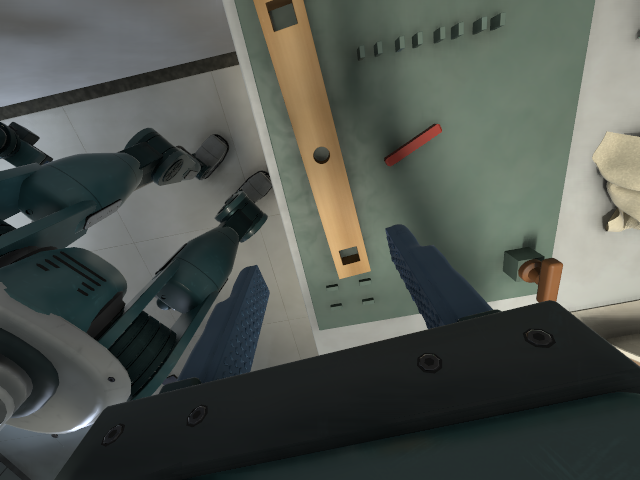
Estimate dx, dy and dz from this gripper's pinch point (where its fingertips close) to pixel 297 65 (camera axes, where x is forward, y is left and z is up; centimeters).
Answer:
(15.6, 2.8, 20.8)

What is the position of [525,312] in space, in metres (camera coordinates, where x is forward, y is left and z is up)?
(0.058, -0.043, -0.015)

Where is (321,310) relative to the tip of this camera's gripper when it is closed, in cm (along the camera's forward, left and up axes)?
(32.9, 0.0, -11.1)

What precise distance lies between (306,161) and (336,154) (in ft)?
0.128

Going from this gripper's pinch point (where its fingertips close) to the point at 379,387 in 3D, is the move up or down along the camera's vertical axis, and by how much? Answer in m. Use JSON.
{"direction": "down", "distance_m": 0.016}

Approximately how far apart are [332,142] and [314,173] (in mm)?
44

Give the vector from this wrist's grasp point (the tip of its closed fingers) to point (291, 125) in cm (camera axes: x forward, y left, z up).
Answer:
(20.6, 4.0, 16.1)

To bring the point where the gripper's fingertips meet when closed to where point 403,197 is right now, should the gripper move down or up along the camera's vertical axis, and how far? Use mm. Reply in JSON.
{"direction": "up", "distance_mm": 74}

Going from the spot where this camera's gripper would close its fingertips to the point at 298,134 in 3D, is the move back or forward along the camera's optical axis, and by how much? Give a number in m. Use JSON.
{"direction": "forward", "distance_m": 0.186}

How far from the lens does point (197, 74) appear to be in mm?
1025

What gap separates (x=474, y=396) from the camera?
1.83 inches

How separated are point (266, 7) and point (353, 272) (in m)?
0.338

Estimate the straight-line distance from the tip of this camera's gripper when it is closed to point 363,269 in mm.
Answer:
276

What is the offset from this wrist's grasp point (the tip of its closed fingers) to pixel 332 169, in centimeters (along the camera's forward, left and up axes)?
(20.4, -1.4, 10.3)

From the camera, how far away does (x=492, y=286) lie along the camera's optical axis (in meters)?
0.467

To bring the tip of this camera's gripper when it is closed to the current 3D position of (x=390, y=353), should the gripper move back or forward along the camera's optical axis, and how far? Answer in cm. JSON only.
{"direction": "back", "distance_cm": 9.3}

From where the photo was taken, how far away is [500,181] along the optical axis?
1.291 feet

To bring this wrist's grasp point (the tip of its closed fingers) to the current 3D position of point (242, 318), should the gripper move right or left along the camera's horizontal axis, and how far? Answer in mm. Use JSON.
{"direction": "left", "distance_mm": 35}

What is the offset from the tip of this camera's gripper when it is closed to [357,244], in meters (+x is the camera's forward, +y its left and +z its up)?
(0.249, -0.052, 0.005)

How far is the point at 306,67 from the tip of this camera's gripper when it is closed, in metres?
0.260
